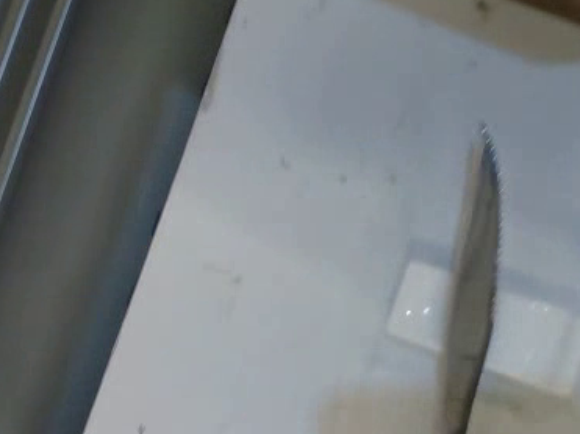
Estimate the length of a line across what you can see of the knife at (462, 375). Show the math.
Physical size ≈ 1.5 cm
Endpoints: (441, 373), (479, 377)
Size in pixels = √((479 - 441)² + (377 - 373)²) = 38 px
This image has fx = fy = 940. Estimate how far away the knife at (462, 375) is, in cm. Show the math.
Distance = focal length · physical size / size in pixels = 940 · 1.5 / 38 = 37.1 cm
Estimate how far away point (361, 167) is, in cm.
38.7
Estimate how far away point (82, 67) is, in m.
0.540
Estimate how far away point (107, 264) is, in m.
0.656
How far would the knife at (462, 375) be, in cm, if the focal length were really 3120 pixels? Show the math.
Distance = focal length · physical size / size in pixels = 3120 · 1.5 / 38 = 123.2 cm
